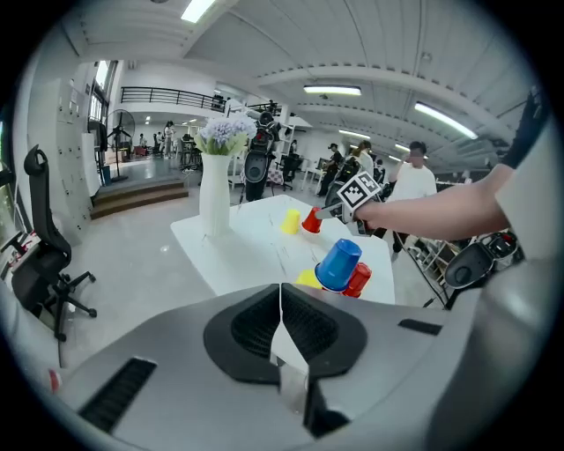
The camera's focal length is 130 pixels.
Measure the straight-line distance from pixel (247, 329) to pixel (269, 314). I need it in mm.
~26 millimeters

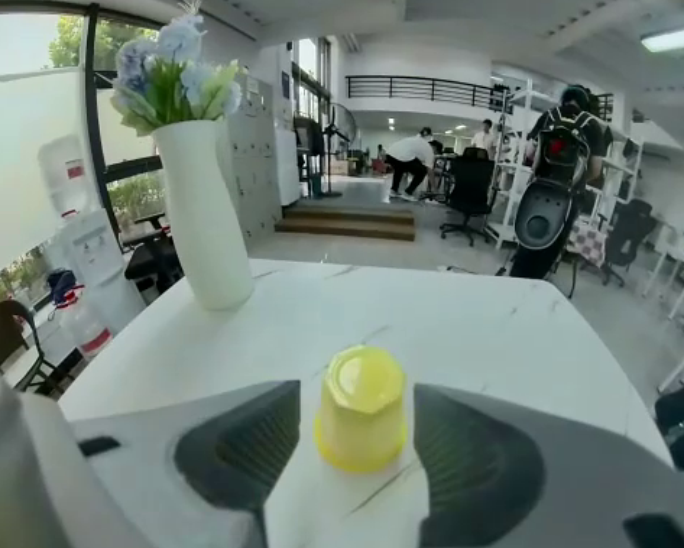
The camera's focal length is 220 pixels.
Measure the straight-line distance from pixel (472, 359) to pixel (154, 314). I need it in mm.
~438 millimeters

